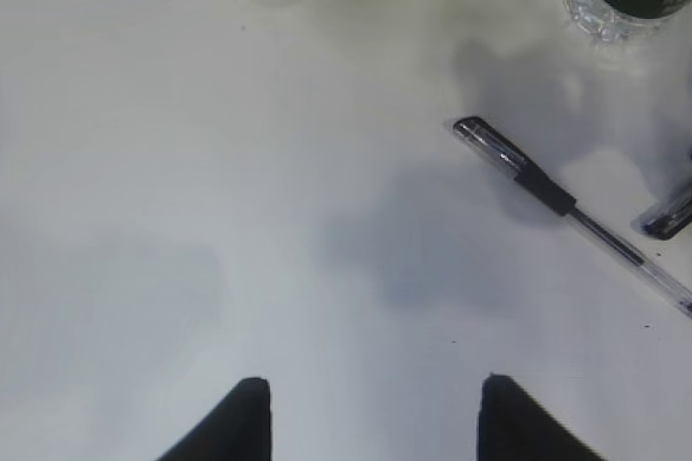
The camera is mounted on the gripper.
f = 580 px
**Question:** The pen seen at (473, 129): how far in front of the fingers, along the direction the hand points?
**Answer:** 0.184 m

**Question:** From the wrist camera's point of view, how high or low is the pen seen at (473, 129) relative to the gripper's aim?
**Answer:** up by 0.033 m

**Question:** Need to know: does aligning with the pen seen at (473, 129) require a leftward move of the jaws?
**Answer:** no

